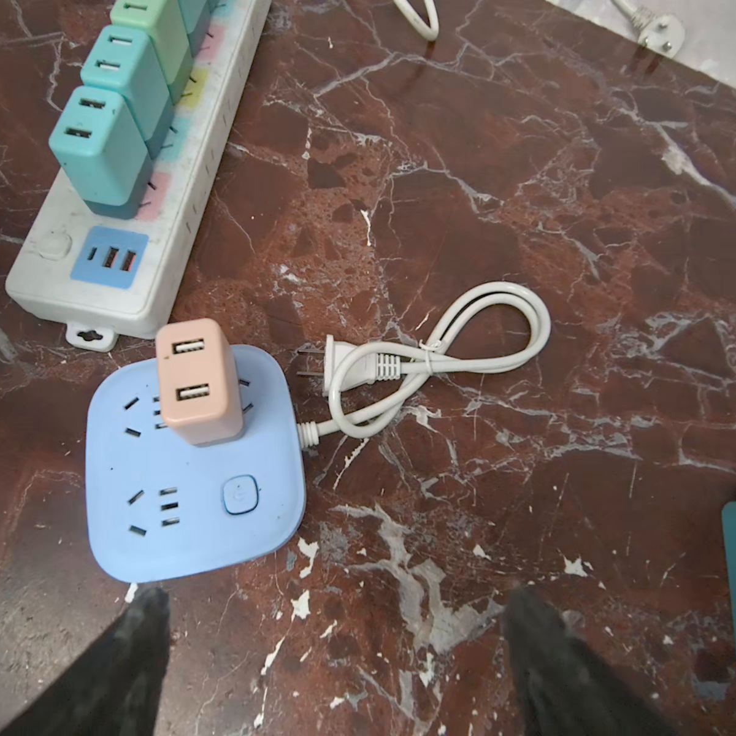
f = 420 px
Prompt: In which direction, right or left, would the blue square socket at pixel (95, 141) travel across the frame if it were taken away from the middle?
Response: Left

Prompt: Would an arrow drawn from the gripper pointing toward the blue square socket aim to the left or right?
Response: Left

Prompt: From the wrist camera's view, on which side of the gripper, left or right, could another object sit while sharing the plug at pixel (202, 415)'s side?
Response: Left

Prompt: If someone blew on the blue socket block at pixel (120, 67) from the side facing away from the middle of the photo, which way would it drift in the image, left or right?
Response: Right

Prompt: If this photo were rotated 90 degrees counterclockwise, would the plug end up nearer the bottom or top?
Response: Bottom

